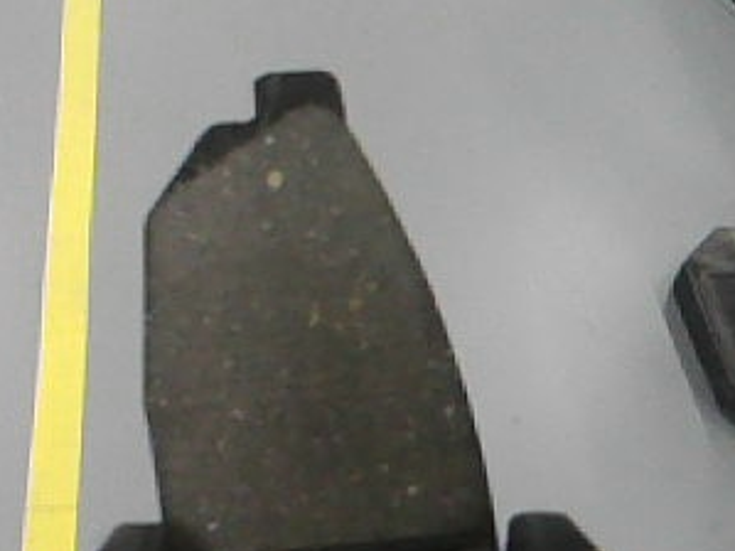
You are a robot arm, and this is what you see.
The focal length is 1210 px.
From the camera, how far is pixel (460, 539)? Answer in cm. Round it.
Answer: 12 cm
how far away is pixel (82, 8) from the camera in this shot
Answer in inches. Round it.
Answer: 73 in
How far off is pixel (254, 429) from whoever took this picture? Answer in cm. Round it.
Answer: 13 cm
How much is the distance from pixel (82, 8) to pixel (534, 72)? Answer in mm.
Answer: 719 mm
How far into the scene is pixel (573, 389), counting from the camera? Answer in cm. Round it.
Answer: 151 cm
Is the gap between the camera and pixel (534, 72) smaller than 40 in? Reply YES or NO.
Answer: NO
